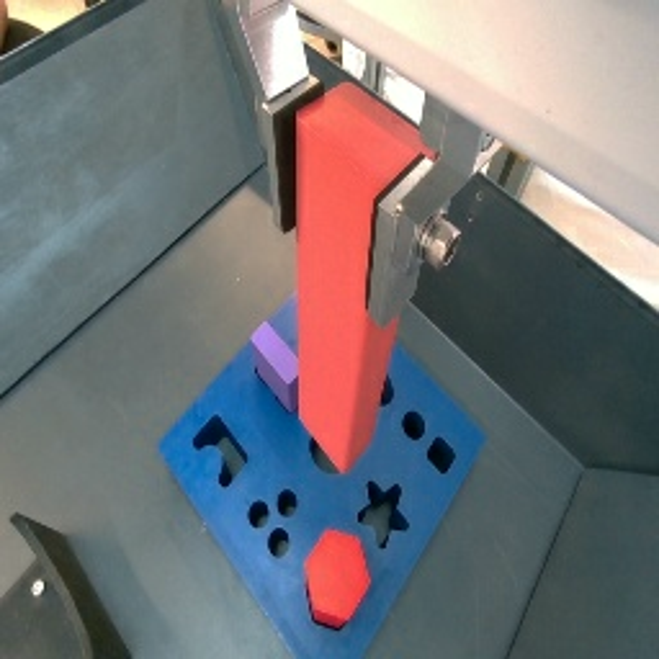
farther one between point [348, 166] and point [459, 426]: point [459, 426]
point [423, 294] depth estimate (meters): 0.50
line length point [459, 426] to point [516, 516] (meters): 0.10
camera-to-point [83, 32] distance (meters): 0.48
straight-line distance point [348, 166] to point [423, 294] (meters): 0.40
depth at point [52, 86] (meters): 0.46
